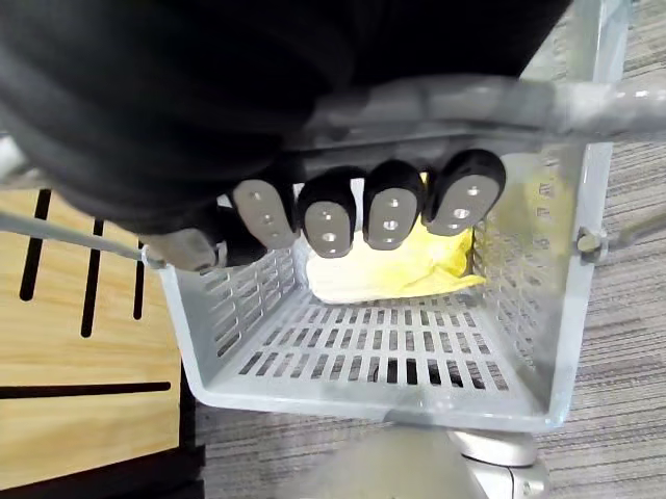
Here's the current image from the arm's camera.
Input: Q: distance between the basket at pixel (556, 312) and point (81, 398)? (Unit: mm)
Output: roughly 631 mm
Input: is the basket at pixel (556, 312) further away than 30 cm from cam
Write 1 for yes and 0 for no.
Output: 0
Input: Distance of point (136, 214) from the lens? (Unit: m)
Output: roughly 0.065 m
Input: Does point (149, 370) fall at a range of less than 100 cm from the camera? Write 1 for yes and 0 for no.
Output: 1
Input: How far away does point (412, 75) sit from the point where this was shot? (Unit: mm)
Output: roughly 62 mm
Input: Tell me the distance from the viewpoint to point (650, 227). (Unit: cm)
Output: roughly 20.5 cm
